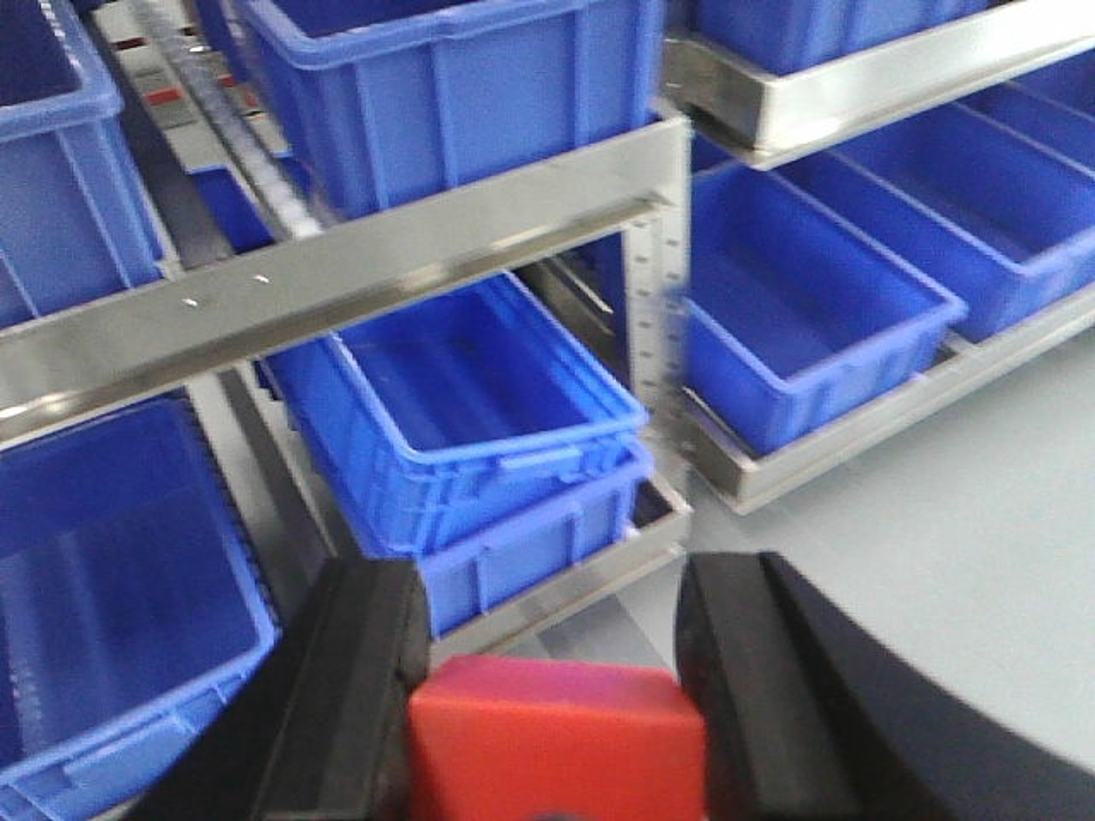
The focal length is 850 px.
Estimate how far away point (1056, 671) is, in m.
1.150
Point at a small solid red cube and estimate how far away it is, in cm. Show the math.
Location: (519, 739)
Edges: (413, 738), (704, 738)
Apparent size = 704 - 413 = 291 px
Actual size ≈ 3.2 cm
Distance = focal length × actual size / apparent size = 850 × 3.2 / 291 = 9.3 cm
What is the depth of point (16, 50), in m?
0.837
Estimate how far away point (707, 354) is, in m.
1.224
